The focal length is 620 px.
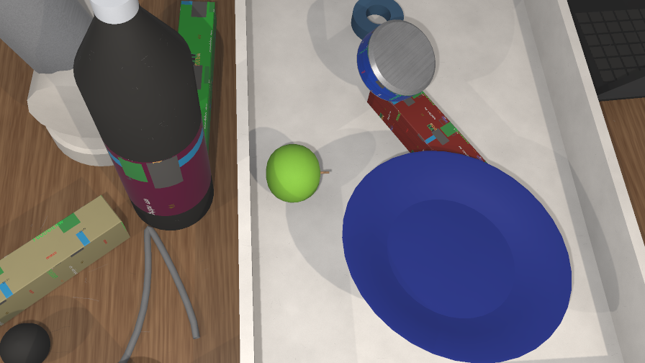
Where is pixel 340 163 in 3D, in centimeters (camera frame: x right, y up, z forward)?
(2.0, 2.1, 70.9)

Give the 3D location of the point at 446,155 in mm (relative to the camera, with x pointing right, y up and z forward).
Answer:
(132, 28, 658)

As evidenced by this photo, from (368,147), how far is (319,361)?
0.821 feet

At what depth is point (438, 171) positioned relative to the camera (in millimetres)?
654

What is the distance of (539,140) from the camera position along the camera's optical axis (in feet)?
2.450

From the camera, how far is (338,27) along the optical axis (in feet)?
2.613

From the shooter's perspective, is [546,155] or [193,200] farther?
[546,155]

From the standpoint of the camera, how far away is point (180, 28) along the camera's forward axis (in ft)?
2.398

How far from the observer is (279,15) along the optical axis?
0.797 meters

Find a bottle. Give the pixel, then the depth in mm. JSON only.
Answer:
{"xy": [147, 111], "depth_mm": 455}

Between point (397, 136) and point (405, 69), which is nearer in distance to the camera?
point (405, 69)

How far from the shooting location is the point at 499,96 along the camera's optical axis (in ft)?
2.526

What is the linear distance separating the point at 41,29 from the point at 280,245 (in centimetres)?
30.7

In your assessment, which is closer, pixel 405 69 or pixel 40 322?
pixel 40 322

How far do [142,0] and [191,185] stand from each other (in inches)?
12.91

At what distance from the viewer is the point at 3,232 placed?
64.3 centimetres

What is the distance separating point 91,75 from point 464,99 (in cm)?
46.9

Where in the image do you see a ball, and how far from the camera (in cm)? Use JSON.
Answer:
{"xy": [25, 344], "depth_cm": 55.6}

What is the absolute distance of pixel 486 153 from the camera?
2.403ft
